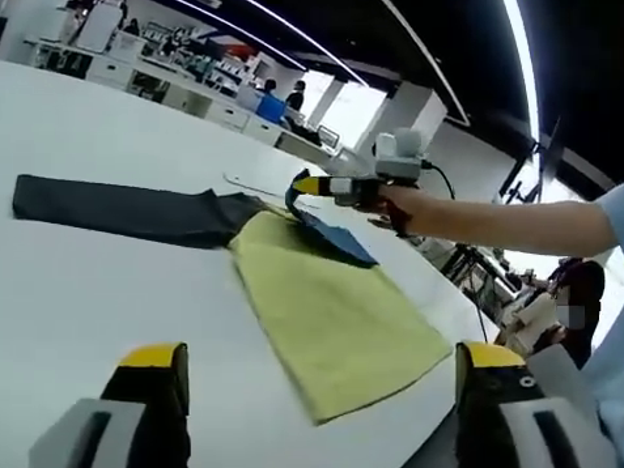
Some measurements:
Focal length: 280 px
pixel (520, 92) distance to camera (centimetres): 242.1
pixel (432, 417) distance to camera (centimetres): 25.8
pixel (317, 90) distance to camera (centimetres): 590.0
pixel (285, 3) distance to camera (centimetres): 342.1
